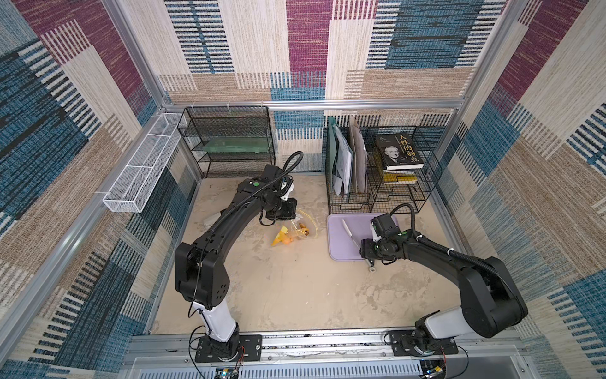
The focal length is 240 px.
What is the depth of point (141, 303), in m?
0.824
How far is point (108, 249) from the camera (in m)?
0.690
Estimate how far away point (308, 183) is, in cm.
119.4
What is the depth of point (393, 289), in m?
0.866
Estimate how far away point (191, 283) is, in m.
0.483
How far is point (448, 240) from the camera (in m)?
1.005
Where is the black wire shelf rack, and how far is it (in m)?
(223, 139), 1.084 m
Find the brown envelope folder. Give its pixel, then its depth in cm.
(358, 135), 94.2 cm
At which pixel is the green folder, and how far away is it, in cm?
(332, 128), 100.7 cm
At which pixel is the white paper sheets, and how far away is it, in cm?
(346, 160), 90.3 cm
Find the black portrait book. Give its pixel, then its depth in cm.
(397, 152), 99.6 cm
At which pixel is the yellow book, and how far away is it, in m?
(396, 177), 0.922 m
